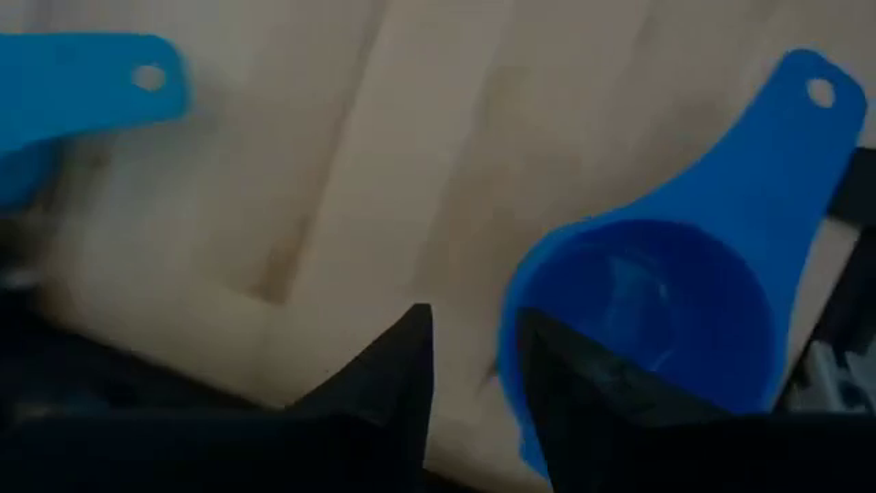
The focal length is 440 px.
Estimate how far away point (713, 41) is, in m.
0.164
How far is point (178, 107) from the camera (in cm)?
15.7
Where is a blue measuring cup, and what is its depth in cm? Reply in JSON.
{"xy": [664, 275], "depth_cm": 15.2}
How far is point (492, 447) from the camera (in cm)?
18.8
